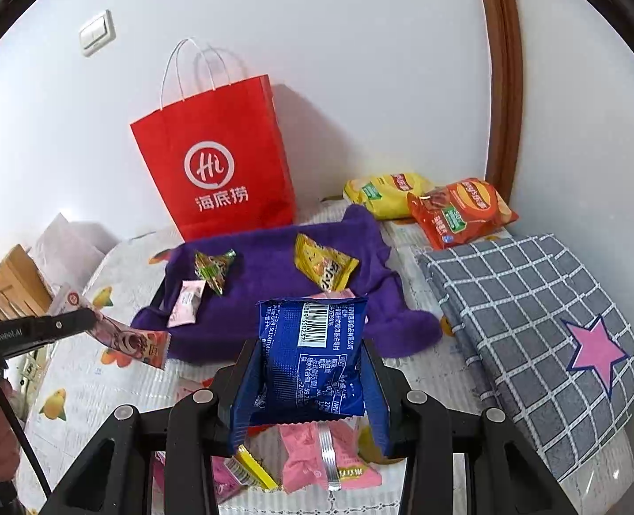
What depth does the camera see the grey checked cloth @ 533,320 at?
I'd say 238 mm.
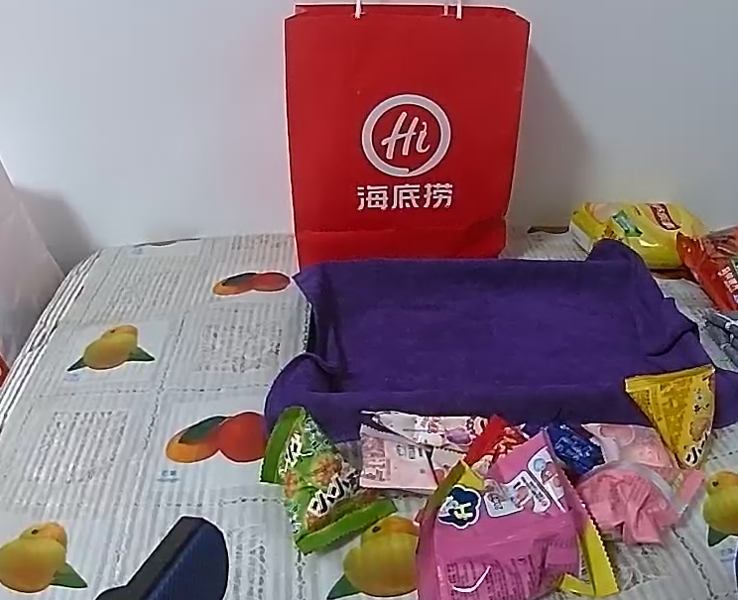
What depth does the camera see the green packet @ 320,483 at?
I'd say 359 mm.
